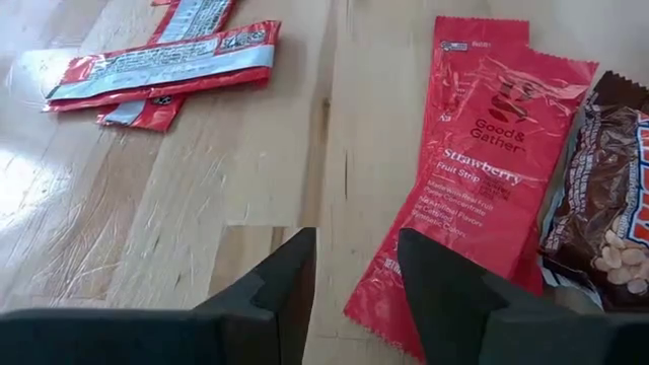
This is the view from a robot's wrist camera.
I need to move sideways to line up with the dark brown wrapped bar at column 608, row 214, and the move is 0.085 meters to the right.
